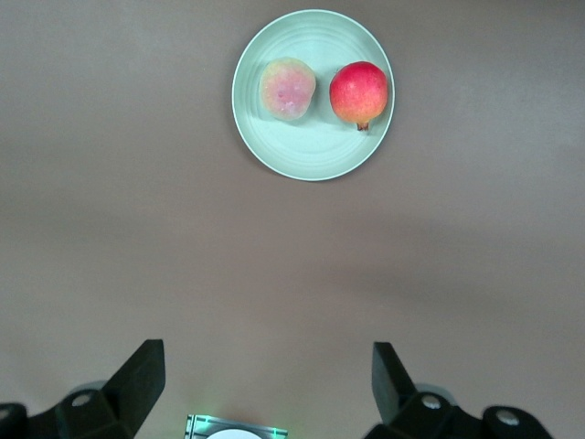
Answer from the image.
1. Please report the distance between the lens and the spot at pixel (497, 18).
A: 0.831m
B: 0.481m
B
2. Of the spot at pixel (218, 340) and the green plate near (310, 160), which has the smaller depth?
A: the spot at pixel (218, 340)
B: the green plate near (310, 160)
B
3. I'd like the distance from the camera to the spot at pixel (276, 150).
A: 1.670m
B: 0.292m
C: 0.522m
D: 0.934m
C
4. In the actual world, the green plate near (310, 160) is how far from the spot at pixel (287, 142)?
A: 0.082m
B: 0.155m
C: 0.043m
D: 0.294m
C
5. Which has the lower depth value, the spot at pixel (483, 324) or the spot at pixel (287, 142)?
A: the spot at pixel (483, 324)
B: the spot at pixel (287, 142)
B
